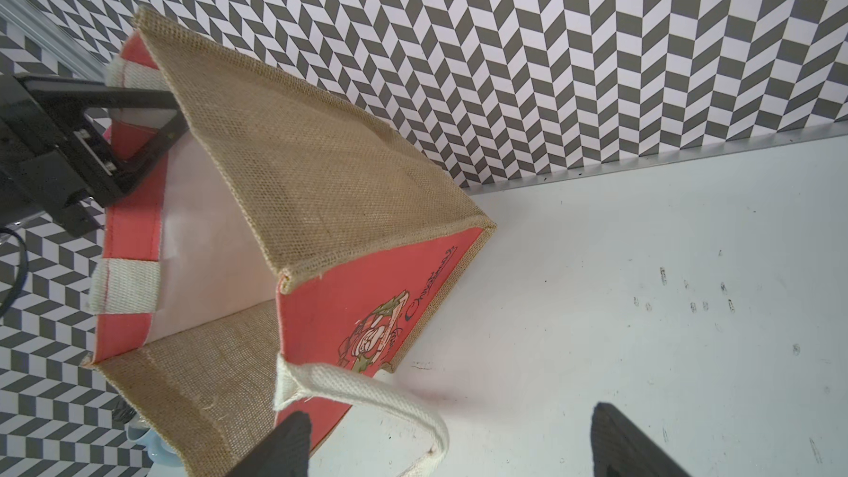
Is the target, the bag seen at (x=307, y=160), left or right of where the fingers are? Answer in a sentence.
To bring the tool in line with the bag seen at (x=307, y=160), nudge it left.
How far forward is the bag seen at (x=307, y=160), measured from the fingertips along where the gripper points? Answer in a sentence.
Along the gripper's pointing direction, the bag seen at (x=307, y=160) lies ahead of the fingertips by 11.6 cm.
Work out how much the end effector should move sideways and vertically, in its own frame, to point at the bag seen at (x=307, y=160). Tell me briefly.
The gripper should go 6.7 cm left and 4.5 cm up.
